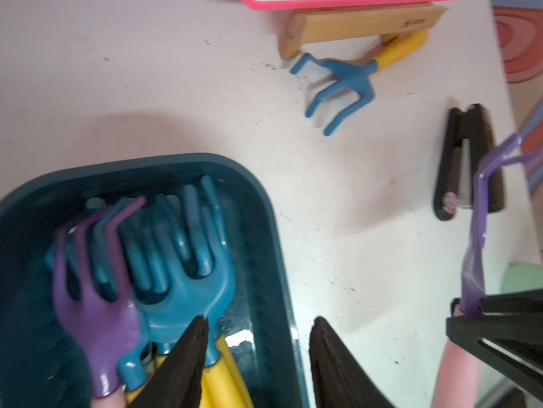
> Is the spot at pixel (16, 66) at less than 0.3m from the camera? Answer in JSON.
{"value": true}
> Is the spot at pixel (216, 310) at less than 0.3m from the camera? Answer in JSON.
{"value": true}
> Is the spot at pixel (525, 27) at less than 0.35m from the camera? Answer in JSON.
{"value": false}
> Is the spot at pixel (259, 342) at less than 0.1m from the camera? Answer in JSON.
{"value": false}
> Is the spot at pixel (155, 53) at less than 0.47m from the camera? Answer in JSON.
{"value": true}
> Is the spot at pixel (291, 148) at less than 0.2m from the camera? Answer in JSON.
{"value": false}
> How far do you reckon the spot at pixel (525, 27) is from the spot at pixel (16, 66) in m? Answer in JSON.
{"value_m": 0.731}
